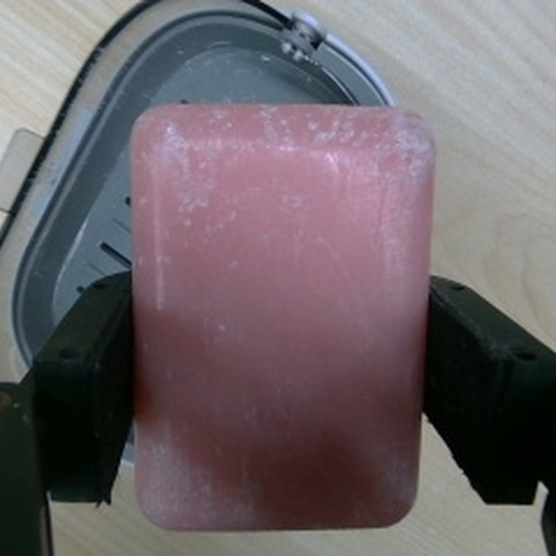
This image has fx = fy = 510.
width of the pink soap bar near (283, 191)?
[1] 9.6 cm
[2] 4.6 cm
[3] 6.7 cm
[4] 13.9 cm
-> [2]
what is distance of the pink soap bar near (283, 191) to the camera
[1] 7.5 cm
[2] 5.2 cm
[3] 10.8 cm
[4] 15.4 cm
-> [1]
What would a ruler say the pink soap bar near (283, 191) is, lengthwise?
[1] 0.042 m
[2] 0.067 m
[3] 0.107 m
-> [2]
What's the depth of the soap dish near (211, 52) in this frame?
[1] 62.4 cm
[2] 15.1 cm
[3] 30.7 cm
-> [2]
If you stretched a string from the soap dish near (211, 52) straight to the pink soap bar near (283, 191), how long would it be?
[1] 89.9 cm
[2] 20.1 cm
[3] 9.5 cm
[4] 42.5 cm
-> [3]
